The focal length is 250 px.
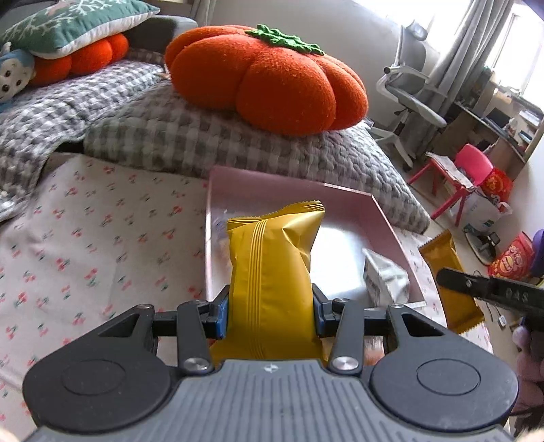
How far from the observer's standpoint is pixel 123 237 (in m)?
0.24

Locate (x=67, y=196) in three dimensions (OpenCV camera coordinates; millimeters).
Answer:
(-257, -45, 244)

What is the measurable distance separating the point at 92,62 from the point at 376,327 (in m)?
0.66

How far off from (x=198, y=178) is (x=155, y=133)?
0.09m

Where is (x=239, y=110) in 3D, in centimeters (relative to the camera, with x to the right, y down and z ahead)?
(-4.0, -16.2, 31.3)

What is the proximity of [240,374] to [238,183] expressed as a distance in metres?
0.29

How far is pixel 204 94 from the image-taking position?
301 millimetres

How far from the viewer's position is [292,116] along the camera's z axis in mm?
306

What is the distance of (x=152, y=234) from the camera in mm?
260

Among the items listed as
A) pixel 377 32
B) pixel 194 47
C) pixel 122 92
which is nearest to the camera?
pixel 194 47

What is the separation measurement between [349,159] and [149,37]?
647mm

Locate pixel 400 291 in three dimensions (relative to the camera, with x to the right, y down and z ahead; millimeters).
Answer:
(140, 64, 240)

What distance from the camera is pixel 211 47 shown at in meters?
0.27

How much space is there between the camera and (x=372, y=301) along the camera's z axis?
279 millimetres

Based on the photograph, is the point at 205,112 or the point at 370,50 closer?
the point at 205,112

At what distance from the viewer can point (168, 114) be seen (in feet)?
1.03

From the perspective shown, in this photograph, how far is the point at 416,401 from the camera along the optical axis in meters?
0.04

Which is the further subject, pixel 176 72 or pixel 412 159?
pixel 412 159

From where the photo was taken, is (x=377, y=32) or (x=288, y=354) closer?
(x=288, y=354)

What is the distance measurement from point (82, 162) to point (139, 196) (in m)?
0.11

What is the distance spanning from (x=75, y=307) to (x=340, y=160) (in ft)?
1.34

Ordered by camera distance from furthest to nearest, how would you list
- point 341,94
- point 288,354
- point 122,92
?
point 122,92 > point 341,94 > point 288,354

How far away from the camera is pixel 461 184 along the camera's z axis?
113.7 centimetres
